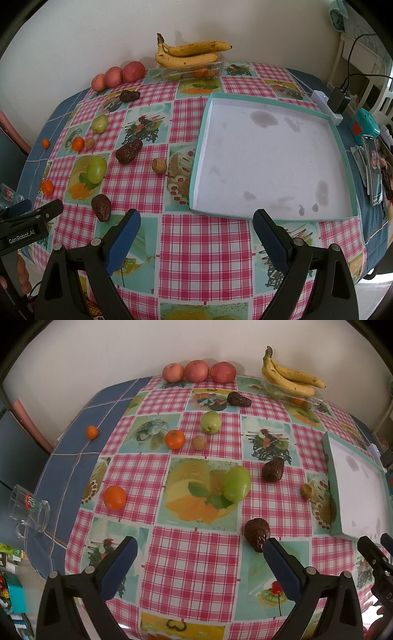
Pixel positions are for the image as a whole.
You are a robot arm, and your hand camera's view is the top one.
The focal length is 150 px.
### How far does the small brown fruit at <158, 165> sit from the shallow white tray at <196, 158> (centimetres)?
5.9

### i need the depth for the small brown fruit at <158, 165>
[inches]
8.9

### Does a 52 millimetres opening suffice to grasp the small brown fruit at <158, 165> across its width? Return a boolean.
True

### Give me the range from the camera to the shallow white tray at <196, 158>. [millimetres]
212

